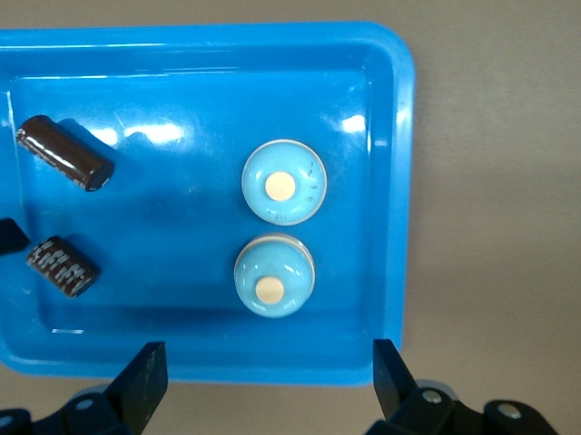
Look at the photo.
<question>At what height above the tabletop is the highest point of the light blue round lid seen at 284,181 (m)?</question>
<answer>0.046 m</answer>
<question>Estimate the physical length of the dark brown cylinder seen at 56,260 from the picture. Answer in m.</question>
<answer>0.049 m</answer>
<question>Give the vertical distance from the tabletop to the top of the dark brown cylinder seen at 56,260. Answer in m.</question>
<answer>0.030 m</answer>
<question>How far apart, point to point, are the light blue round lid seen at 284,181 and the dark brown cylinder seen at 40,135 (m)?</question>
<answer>0.182 m</answer>
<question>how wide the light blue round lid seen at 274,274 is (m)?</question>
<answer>0.059 m</answer>
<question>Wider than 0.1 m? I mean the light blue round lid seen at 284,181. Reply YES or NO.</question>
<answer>NO</answer>
